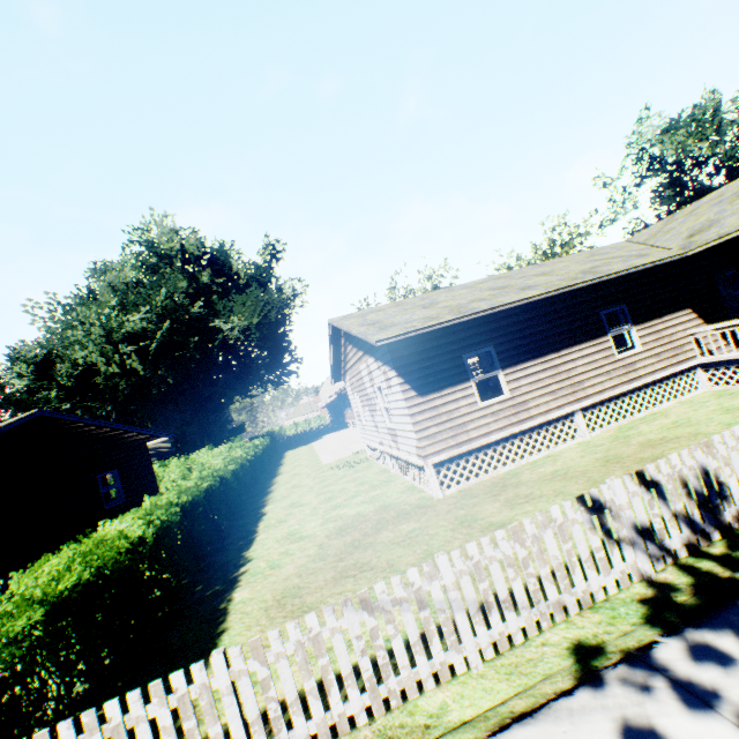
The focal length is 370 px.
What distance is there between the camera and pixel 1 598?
5488 millimetres

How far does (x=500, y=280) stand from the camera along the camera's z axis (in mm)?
14961

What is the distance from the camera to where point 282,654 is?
149 inches

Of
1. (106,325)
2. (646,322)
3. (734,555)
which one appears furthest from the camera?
(106,325)

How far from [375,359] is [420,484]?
4.19m

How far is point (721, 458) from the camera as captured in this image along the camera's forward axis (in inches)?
200

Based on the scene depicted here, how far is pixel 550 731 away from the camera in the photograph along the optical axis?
315 cm

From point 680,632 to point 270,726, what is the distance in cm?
454

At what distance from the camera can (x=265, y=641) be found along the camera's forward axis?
6.00 metres

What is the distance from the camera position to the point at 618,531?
183 inches

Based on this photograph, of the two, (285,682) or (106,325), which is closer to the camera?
(285,682)

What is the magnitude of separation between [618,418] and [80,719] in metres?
14.8

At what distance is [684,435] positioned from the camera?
902 cm

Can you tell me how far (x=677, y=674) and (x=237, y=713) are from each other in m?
4.11

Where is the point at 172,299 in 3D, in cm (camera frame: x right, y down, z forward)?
(-1921, -682, 3606)

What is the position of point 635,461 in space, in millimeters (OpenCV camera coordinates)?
(6072, 2094, 8430)

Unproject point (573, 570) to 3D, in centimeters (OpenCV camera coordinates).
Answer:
(246, 244, 447)

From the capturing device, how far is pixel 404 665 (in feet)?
13.1

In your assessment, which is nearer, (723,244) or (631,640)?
(631,640)

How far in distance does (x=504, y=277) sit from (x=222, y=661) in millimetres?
15313

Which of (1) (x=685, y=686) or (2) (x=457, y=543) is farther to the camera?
(2) (x=457, y=543)

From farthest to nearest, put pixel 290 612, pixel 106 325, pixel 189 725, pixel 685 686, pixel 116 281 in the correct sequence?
pixel 116 281 → pixel 106 325 → pixel 290 612 → pixel 189 725 → pixel 685 686

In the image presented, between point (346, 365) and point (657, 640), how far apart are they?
49.1 ft
